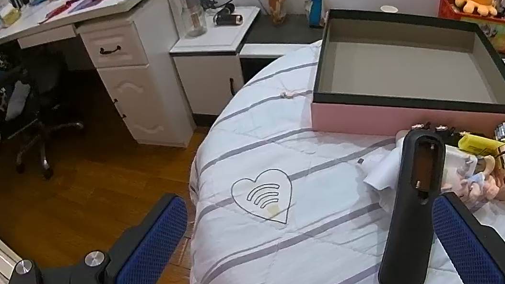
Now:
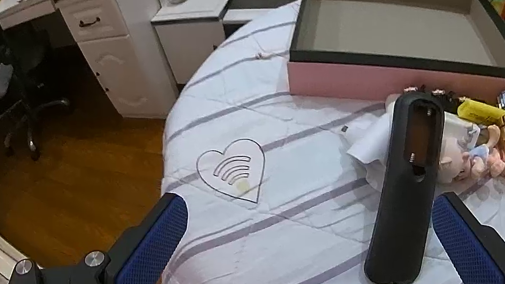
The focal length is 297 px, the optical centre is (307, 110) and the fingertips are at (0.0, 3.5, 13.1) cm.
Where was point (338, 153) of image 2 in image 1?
[355, 182]
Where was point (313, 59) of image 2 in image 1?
[334, 100]
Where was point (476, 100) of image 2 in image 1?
[475, 134]
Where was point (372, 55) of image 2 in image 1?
[385, 97]
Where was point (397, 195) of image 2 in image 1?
[405, 216]
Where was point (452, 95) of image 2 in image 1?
[453, 130]
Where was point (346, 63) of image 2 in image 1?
[362, 104]
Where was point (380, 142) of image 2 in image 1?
[391, 172]
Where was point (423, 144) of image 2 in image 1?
[427, 173]
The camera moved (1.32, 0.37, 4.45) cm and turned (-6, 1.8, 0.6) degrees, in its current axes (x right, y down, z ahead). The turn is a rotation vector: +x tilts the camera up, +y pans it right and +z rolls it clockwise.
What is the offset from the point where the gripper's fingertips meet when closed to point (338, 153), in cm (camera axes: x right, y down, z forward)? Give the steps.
Same point in image 1: (355, 182)
Lens distortion: small
With the camera's turn undone = (355, 182) rotated by (6, -1.8, -0.6) degrees = (345, 149)
Shift in x = 345 - 338 = 7 px, too small to triangulate
Depth by eye ≈ 27.0 cm
Right of the camera = (x - centre x) · depth / focal length = (338 - 307) · 27.0 / 297 = 2.8 cm
Down from the camera = (y - centre y) · depth / focal length = (153 - 110) · 27.0 / 297 = 3.9 cm
From the fingertips = (right, down, depth) - fingertips = (2.8, 3.9, 27.0) - (0.0, 3.5, 13.1) = (2.8, 0.4, 13.9) cm
Is that point where the fingertips would close? no
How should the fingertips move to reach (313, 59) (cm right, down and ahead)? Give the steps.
Same point in image 1: (334, 100)
Lens distortion: too large to triangulate
Depth by eye ≈ 28.8 cm
Right of the camera = (x - centre x) · depth / focal length = (313 - 307) · 28.8 / 297 = 0.6 cm
Down from the camera = (y - centre y) · depth / focal length = (59 - 110) · 28.8 / 297 = -4.9 cm
From the fingertips = (right, down, depth) - fingertips = (0.6, -4.9, 28.8) - (0.0, 3.5, 13.1) = (0.6, -8.4, 15.7) cm
Is that point where the fingertips would close? no
